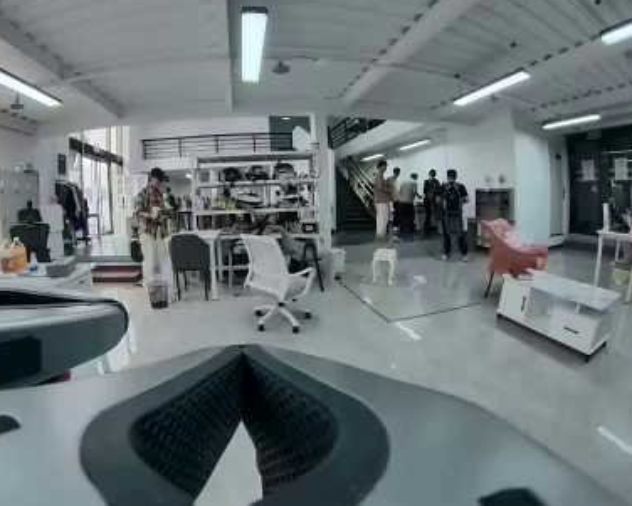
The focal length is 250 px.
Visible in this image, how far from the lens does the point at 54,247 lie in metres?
2.944

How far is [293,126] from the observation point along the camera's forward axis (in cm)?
489.3

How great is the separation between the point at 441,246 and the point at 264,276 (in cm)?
429.6

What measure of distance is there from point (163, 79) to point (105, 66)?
2.698ft

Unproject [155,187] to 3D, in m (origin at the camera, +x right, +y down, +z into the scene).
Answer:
(-1.852, -0.760, 2.495)

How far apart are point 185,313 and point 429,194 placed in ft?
17.533

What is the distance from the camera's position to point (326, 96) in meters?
3.867

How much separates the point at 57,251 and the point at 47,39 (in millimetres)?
3640

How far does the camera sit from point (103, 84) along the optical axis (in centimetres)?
213.8

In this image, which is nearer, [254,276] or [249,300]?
[254,276]

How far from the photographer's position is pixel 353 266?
4349 millimetres

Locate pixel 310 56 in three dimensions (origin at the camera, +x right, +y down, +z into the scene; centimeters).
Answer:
(4.7, -230.4, 253.2)

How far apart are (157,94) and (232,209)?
7.022 feet

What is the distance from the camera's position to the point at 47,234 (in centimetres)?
203.0

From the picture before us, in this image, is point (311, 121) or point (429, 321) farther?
point (311, 121)

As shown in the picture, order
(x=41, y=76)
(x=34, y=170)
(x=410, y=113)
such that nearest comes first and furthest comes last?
(x=41, y=76) → (x=34, y=170) → (x=410, y=113)

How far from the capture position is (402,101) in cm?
417.3

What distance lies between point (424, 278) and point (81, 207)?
646.0 centimetres

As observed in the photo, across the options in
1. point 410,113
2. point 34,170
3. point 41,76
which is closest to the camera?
point 41,76

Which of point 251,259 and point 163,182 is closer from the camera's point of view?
point 251,259

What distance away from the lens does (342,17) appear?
1895mm

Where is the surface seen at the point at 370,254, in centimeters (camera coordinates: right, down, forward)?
(100.2, 3.6, 476.4)

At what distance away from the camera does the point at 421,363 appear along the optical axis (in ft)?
5.805
